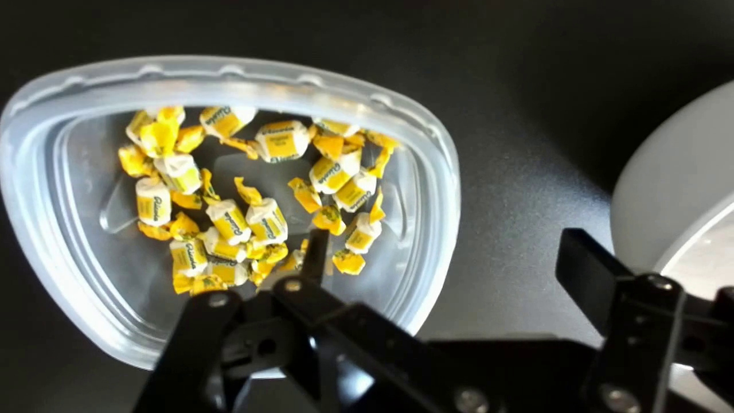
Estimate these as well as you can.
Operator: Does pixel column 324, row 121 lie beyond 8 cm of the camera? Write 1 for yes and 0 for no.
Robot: 1
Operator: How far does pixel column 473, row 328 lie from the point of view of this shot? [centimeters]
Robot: 31.9 cm.
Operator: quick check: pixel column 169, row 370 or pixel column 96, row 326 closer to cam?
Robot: Pixel column 169, row 370.
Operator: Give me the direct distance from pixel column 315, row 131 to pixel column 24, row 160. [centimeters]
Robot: 10.8 cm.
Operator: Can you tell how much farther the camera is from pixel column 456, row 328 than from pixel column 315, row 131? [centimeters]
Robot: 12.3 cm.
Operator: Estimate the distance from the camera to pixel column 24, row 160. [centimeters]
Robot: 15.0 cm.
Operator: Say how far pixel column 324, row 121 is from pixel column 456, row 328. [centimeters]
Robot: 20.3 cm.
